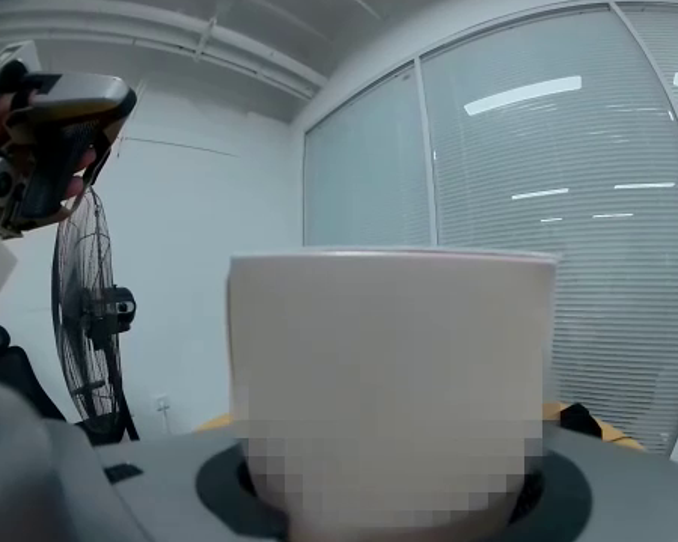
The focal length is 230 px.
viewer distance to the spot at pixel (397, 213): 1.183 m
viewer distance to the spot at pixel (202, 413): 1.390 m
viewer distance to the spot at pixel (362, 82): 1.385 m
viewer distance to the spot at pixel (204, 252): 1.589 m
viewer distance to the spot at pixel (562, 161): 0.563 m
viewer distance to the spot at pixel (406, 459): 0.052 m
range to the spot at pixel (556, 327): 0.581 m
